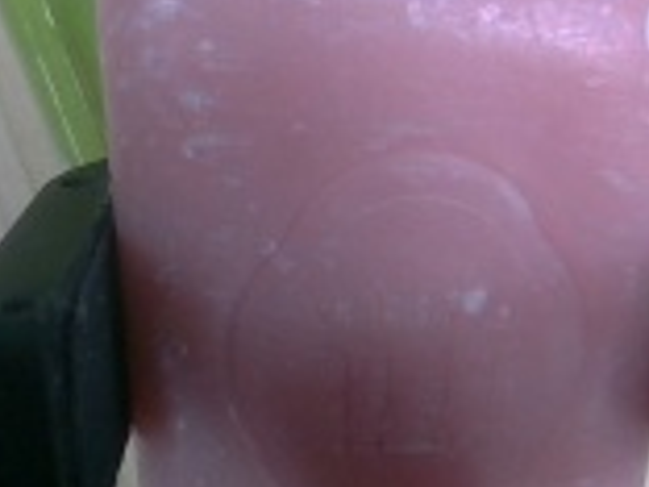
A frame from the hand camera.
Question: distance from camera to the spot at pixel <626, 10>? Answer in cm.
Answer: Roughly 6.3 cm

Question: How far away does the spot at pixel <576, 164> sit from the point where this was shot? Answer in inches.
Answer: Roughly 2.7 in

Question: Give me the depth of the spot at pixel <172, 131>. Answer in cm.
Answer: Roughly 6.9 cm

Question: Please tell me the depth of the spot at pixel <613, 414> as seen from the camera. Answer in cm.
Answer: Roughly 7.8 cm

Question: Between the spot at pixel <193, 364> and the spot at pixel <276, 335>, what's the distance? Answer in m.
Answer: Roughly 0.008 m

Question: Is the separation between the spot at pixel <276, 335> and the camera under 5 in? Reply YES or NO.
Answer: YES

